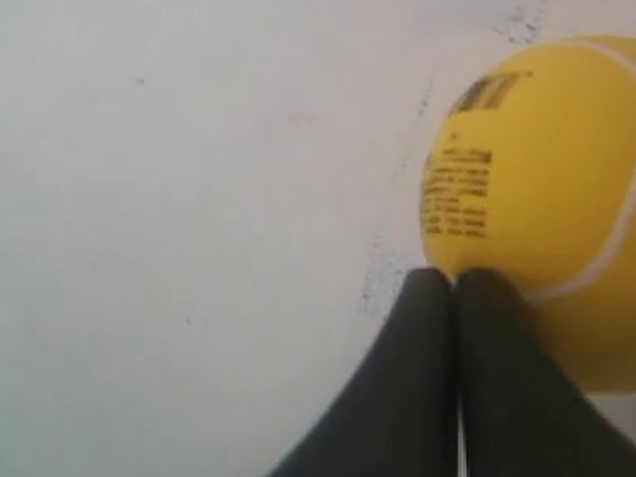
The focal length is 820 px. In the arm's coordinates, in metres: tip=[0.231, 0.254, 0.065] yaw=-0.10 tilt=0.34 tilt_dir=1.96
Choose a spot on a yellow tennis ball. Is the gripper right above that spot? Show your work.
Yellow tennis ball: pixel (609, 210)
Spot straight below the gripper: (472, 298)
Error right in the image ≈ 0.025 m
Error up in the image ≈ 0.026 m
Image right, in the arm's axes = (cos(yaw), sin(yaw)) = (cos(-0.10), sin(-0.10)) = (0.995, -0.100)
Image up, in the arm's axes = (-sin(yaw), cos(yaw)) = (0.100, 0.995)
Move = error right × image right + error up × image up = 0.025 × (0.995, -0.100) + 0.026 × (0.100, 0.995) = (0.027, 0.023) m
Goal = tip + move = (0.231, 0.254) + (0.027, 0.023) = (0.258, 0.277) m
Distance to move = √(0.027² + 0.023²) = 0.035 m
Lined up (within 0.02 m)? 0.035 ≥ 0.02, so no
